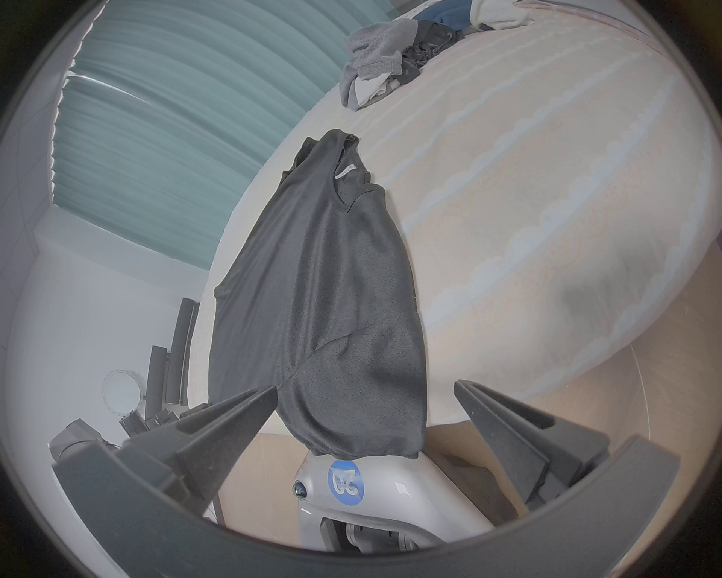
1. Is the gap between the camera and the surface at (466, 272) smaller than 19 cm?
yes
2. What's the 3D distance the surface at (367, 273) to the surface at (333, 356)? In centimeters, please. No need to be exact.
roughly 8 cm
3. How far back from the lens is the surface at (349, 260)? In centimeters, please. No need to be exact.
About 18 cm from the camera.
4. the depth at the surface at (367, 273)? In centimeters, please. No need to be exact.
Roughly 16 cm from the viewpoint.
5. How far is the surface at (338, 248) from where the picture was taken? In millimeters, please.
200 mm, roughly.
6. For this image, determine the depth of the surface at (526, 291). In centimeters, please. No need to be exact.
I'd estimate 9 cm.
